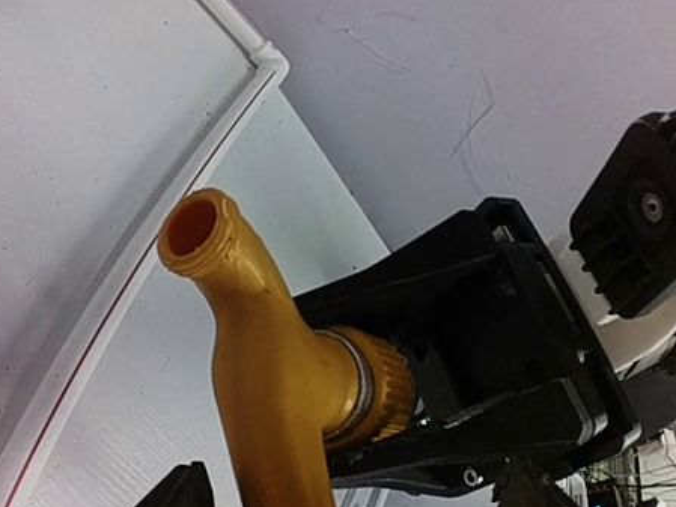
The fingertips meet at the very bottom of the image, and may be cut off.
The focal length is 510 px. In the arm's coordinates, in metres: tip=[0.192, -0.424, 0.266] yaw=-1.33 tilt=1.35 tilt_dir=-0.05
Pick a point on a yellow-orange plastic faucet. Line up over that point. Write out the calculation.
Yellow-orange plastic faucet: at (303, 391)
Where the gripper would land: (336, 492)
Gap right in the image ≈ -0.013 m
Gap up in the image ≈ 0.019 m
Image right, in the arm's axes = (cos(yaw), sin(yaw)) = (cos(-1.33), sin(-1.33)) = (0.238, -0.971)
Image up, in the arm's axes = (-sin(yaw), cos(yaw)) = (0.971, 0.238)
Move = gap right * image right + gap up * image up = -0.013 * (0.238, -0.971) + 0.019 * (0.971, 0.238) = (0.015, 0.017) m
Goal = tip + move = (0.192, -0.424) + (0.015, 0.017) = (0.207, -0.407) m
Distance to move = sqrt(0.015^2 + 0.017^2) = 0.023 m
Already lined up (within 0.02 m)? 0.023 >= 0.02, so no
